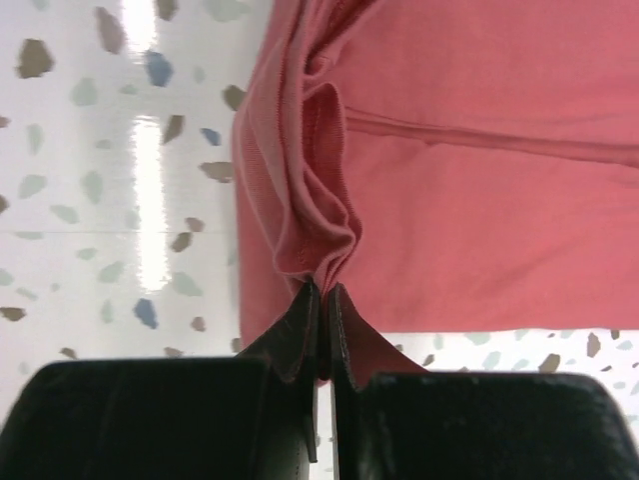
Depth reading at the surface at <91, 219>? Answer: roughly 21 cm
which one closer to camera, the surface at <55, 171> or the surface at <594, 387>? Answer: the surface at <594, 387>
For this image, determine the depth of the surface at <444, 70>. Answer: roughly 22 cm
